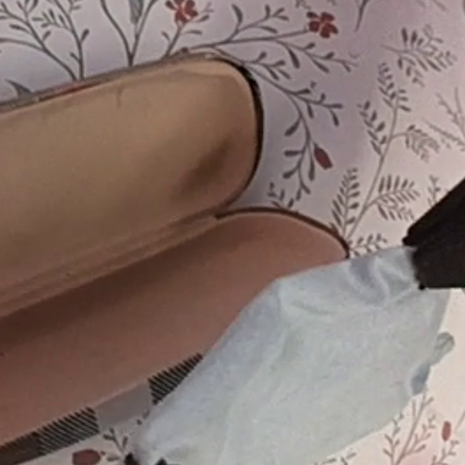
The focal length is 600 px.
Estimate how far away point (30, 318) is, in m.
0.18
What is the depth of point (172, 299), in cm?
18.8
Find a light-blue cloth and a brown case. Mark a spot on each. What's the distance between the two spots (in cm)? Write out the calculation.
Light-blue cloth: at (334, 348), depth ≈ 12.4 cm
Brown case: at (50, 255), depth ≈ 19.4 cm
Offset in the image plane ≈ 7.4 cm
Depth offset = 19.4 - 12.4 = 7.0 cm
Total distance = √(offset in the image plane² + depth offset²) = √(7.4² + 7.0²) = 10.2 cm
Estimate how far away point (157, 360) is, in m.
0.16
